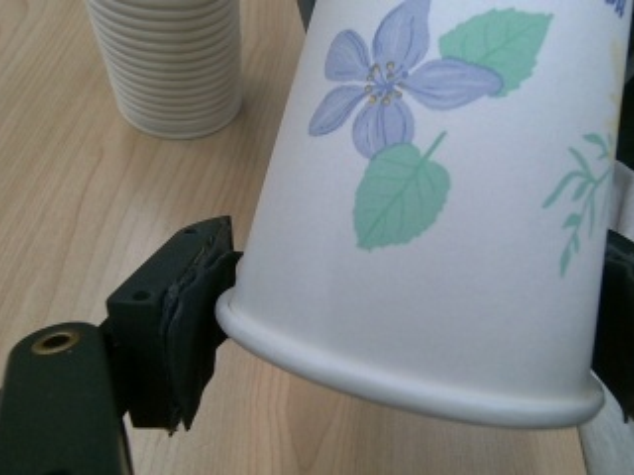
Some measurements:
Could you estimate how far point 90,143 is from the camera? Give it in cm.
24.6
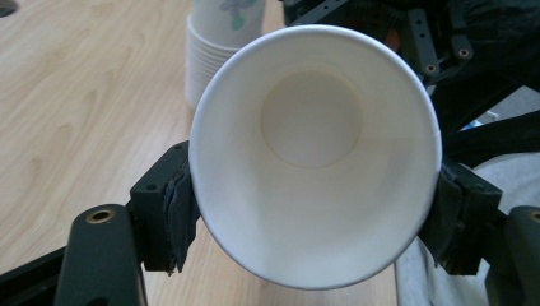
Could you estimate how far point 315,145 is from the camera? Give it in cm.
12.8
